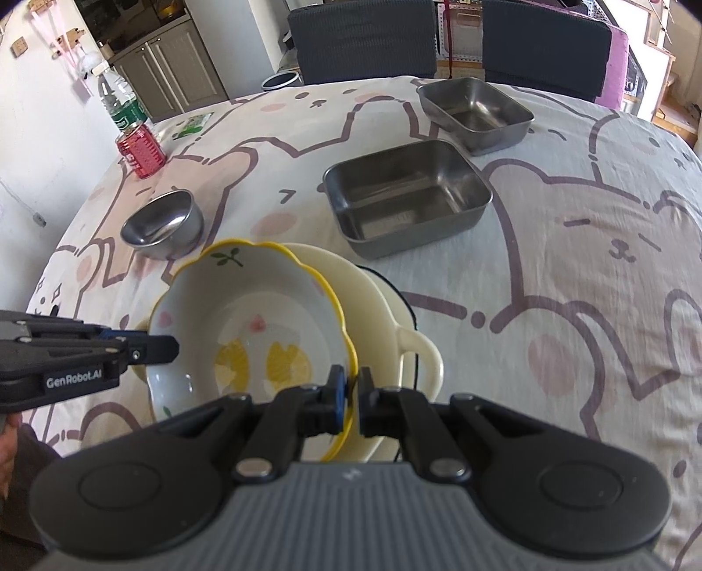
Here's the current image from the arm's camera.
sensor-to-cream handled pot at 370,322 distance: 19.0 centimeters
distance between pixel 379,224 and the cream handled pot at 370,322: 14.5 centimeters
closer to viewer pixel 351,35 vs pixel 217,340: pixel 217,340
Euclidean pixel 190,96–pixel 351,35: 199.4 centimeters
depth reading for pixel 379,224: 30.7 centimeters
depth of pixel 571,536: 3.2 centimeters
